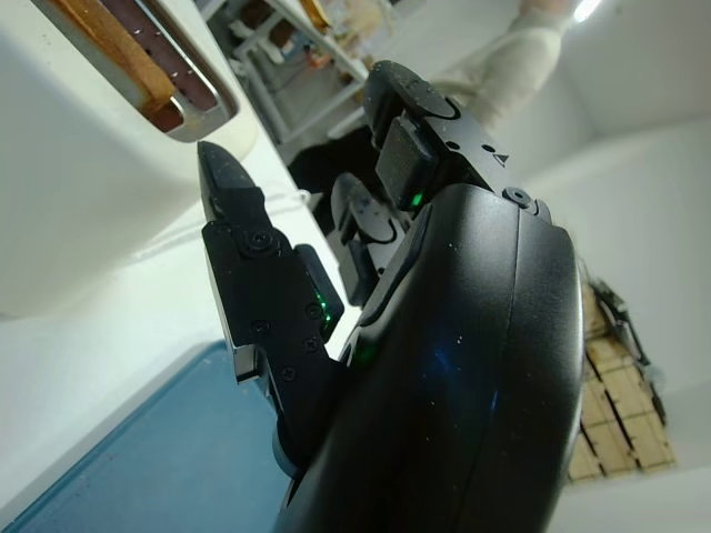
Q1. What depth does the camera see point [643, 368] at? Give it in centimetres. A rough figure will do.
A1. 215

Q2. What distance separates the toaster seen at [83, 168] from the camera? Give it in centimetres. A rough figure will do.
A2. 12

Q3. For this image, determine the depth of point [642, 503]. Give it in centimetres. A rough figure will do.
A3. 211

